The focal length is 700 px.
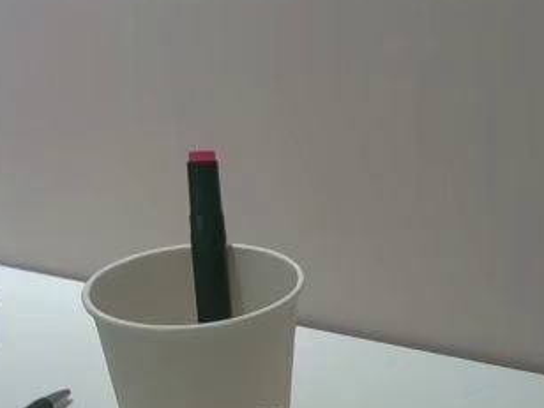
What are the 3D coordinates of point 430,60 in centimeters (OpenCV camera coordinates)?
(9.2, -8.2, 40.3)

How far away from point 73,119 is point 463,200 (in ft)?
0.985

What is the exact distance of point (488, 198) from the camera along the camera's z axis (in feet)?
1.336

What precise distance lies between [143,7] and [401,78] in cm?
18.5

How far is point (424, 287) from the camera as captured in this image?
44.5 centimetres

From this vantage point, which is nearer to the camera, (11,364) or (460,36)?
(460,36)

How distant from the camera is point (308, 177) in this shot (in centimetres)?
46.7

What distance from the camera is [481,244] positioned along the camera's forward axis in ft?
1.368

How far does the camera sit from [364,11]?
16.34 inches

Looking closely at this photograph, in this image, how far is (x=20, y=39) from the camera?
555 millimetres

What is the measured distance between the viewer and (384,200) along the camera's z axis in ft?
1.454

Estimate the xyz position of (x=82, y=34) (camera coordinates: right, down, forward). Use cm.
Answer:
(-12.9, -11.6, 52.5)

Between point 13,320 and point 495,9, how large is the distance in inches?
15.50

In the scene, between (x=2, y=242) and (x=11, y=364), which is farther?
(x=2, y=242)

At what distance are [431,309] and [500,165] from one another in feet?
0.359

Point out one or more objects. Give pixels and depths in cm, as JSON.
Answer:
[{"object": "pen holder", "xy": [198, 375], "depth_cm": 26.2}]

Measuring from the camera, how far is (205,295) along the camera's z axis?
12.61 inches

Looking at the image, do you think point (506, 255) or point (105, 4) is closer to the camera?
point (506, 255)
